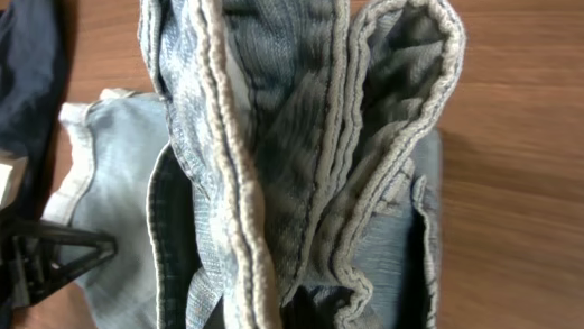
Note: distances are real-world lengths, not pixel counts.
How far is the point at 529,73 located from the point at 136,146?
0.32 meters

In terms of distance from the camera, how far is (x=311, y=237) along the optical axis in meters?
0.09

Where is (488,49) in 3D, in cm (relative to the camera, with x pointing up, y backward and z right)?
(7.6, -24.7, 13.0)

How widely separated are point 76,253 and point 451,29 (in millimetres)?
365

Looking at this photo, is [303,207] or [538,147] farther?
[538,147]

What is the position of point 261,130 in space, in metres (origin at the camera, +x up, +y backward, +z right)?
(0.010, -0.104, -0.009)

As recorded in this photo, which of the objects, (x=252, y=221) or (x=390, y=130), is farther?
(x=390, y=130)

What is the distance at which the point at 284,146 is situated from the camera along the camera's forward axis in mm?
99

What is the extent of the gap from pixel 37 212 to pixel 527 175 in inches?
19.00

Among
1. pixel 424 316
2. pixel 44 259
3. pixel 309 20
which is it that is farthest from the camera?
pixel 44 259

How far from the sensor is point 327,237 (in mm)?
97

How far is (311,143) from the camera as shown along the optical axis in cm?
9.4

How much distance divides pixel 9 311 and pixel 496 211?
485mm

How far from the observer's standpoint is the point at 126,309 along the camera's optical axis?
313mm

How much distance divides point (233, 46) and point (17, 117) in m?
0.44

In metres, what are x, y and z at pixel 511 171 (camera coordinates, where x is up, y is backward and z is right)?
(-0.004, -0.224, 0.132)

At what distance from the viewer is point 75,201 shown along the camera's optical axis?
36.0 cm

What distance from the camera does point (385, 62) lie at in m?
0.10

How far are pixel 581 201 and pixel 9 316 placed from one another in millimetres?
526

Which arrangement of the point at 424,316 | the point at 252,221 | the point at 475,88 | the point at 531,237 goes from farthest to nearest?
1. the point at 475,88
2. the point at 531,237
3. the point at 424,316
4. the point at 252,221

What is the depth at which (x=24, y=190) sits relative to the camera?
399 millimetres

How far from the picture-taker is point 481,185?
0.23 m

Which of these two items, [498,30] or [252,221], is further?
[498,30]
